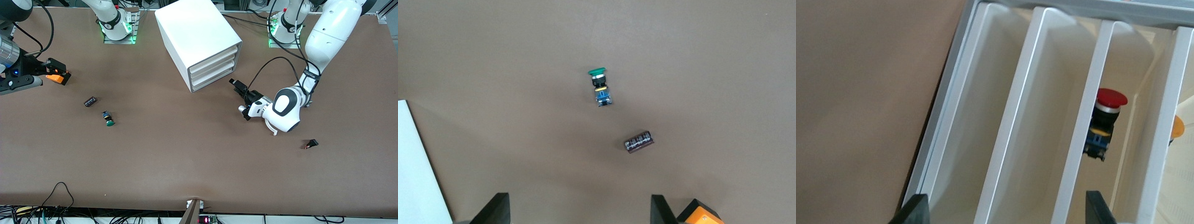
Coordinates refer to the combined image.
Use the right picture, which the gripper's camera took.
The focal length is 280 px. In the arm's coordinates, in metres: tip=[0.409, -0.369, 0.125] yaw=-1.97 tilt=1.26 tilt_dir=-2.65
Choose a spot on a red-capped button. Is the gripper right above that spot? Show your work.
Red-capped button: pixel (1106, 124)
Where the gripper would land: (844, 137)
Gap right in the image ~ 0.160 m
Gap up in the image ~ -0.082 m, after correcting for the viewing angle (in raw pixels, the point is above the landing spot)
Image right, in the arm's axes = (cos(yaw), sin(yaw)) = (cos(-1.97), sin(-1.97)) = (-0.389, -0.921)
Image up, in the arm's axes = (-sin(yaw), cos(yaw)) = (0.921, -0.389)
Move = gap right * image right + gap up * image up = 0.160 * (-0.389, -0.921) + (-0.082) * (0.921, -0.389) = (-0.138, -0.115) m
New position = tip + move = (0.409, -0.369) + (-0.138, -0.115) = (0.271, -0.484) m
Distance to move = sqrt((-0.138)**2 + (-0.115)**2) = 0.180 m
Lined up (within 0.02 m)? 0.180 >= 0.02, so no
